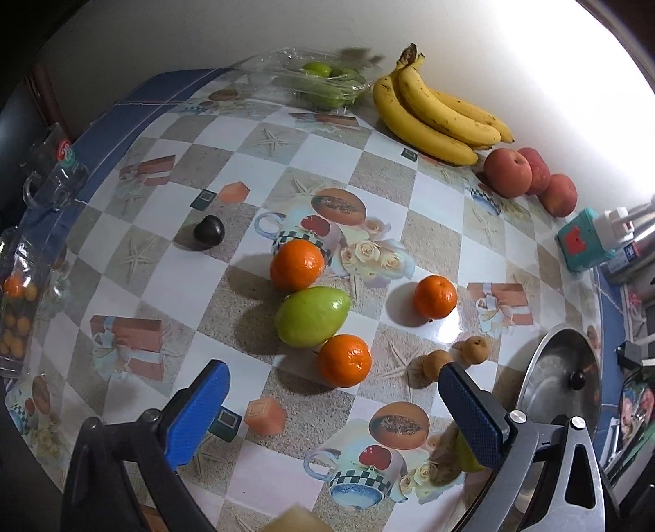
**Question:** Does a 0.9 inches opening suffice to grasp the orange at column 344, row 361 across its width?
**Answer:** no

